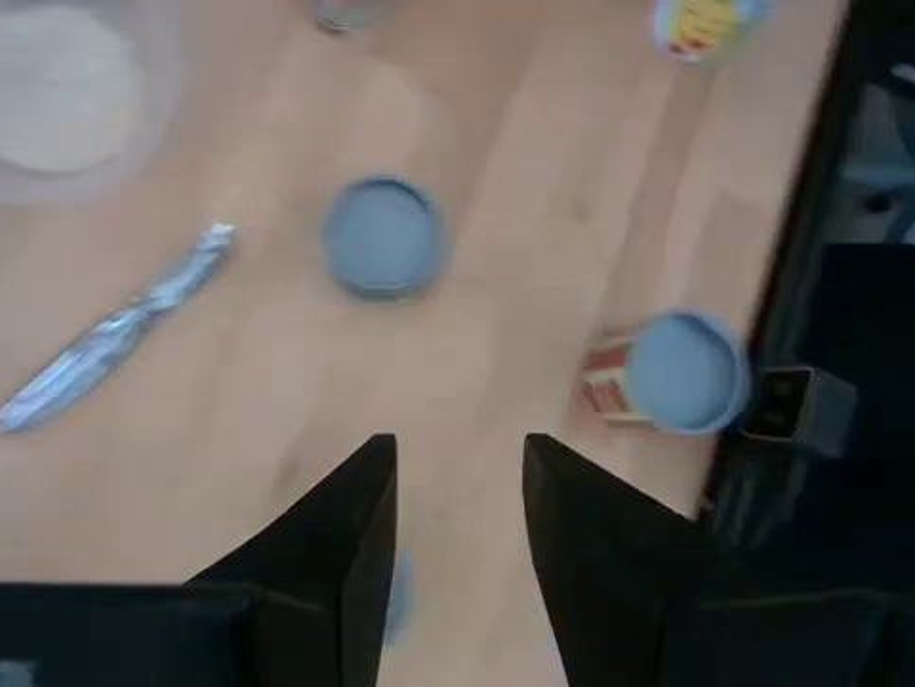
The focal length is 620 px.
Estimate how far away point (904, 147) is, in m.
1.090
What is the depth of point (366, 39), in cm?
37.8
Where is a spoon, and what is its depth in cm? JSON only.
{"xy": [121, 353], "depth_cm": 34.0}
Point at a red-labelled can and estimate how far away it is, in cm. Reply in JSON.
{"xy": [683, 369], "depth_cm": 32.0}
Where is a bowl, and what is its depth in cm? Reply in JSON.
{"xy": [42, 86], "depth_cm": 34.1}
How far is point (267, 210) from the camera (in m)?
0.360
